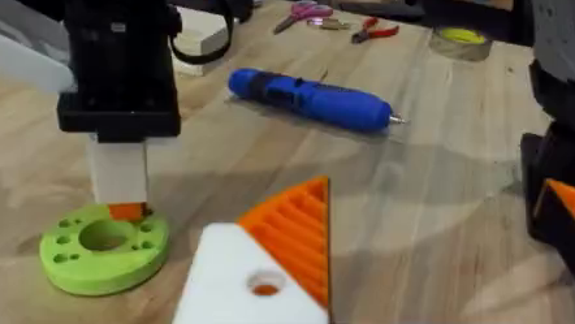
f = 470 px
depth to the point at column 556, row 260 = 39.6 cm
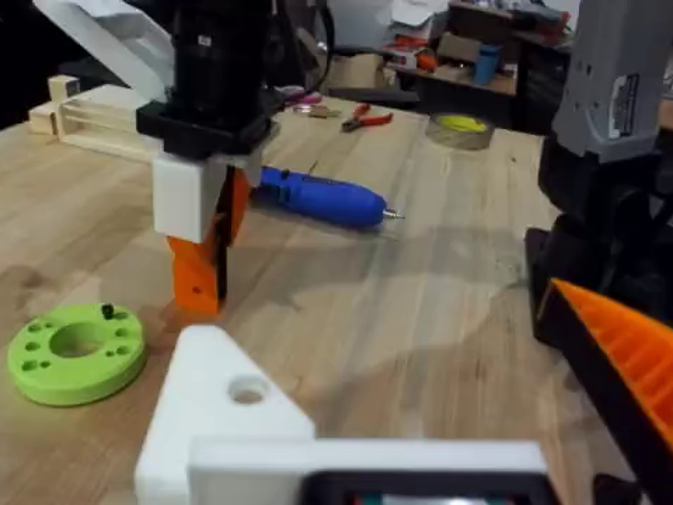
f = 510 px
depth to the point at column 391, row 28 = 212.2 cm
